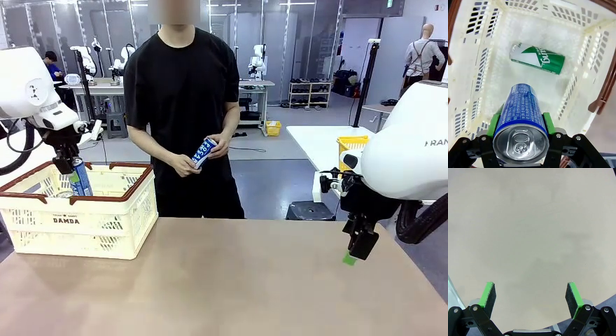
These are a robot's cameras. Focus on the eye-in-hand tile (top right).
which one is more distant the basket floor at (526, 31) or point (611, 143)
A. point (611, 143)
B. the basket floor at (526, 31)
A
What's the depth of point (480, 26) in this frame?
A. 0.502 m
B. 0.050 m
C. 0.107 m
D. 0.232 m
D
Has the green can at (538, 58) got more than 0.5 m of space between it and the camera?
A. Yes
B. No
B
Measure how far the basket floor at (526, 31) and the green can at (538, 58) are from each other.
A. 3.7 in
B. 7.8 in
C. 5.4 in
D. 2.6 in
A
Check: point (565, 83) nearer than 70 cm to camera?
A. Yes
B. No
A
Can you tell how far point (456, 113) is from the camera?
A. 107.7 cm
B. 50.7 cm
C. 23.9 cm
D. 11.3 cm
C
